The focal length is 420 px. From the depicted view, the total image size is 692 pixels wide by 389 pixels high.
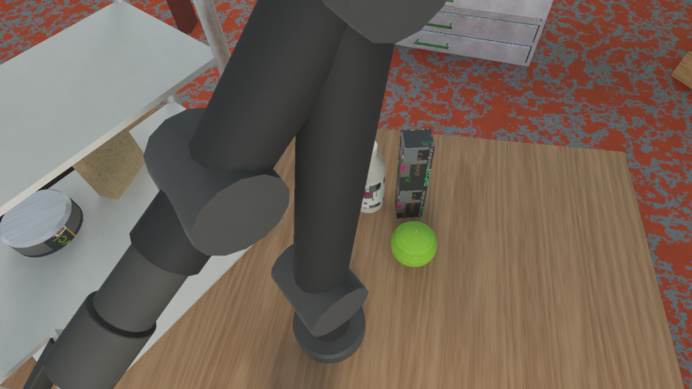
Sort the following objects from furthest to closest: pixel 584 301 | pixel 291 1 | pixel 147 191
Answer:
1. pixel 584 301
2. pixel 147 191
3. pixel 291 1

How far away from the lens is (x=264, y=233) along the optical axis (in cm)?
34.0

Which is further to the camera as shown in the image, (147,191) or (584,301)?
(584,301)

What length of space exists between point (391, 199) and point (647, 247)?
0.42m

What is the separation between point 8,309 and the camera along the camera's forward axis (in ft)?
1.59

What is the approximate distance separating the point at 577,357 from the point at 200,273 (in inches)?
22.89

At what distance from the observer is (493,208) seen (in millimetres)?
738

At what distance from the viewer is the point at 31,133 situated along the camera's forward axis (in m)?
0.40

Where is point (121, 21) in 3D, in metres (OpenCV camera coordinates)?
(-0.270, -0.208, 0.505)

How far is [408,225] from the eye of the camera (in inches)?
25.71

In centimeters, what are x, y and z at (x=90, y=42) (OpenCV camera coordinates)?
(-29.5, -17.6, 48.5)

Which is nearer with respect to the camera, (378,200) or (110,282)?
(110,282)

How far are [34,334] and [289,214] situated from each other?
1.297 ft

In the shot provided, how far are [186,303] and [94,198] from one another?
0.685 ft

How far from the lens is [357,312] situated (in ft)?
1.99

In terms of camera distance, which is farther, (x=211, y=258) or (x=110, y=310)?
(x=211, y=258)

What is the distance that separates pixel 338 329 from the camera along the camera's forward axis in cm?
56.0

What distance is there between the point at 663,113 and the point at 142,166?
75.42 inches

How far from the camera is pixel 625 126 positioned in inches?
64.92

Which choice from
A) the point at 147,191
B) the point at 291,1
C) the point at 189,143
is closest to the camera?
the point at 291,1

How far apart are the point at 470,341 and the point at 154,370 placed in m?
0.46

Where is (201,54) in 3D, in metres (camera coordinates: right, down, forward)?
(-0.159, -0.154, 0.461)

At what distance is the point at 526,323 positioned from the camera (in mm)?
622
